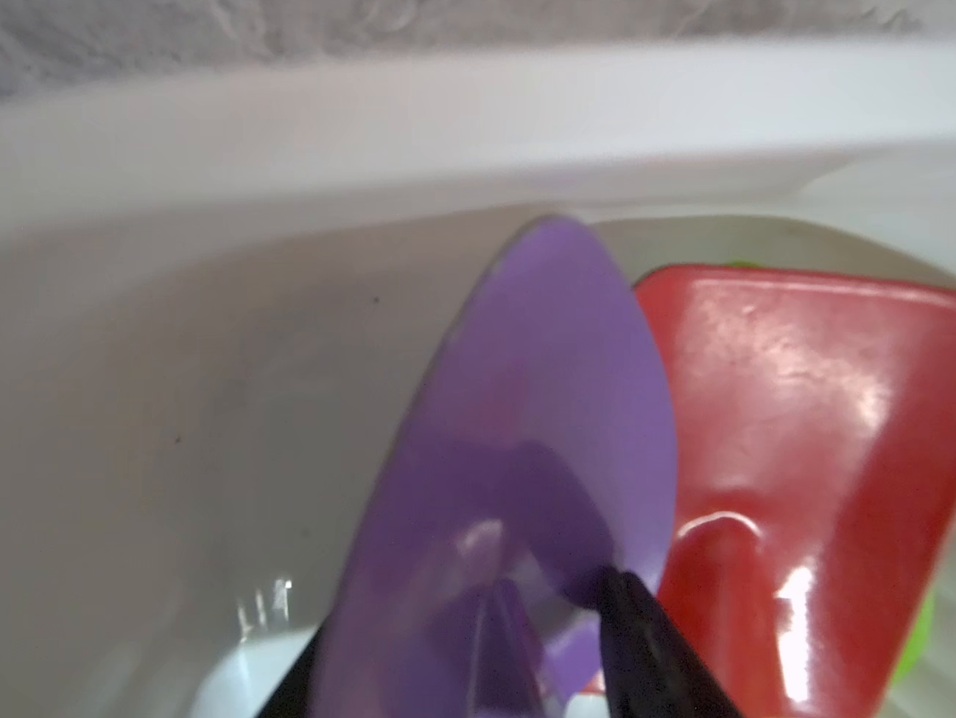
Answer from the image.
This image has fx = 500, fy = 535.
Measured along the approach axis, the fingertips are short of the red shovel at (842, 386) by 1.1 cm.
To grasp the red shovel at (842, 386), the jaws have to slide right.
Measured in the wrist cam image, the red shovel at (842, 386)'s vertical distance from the end effector's aim line is 3.7 cm up.
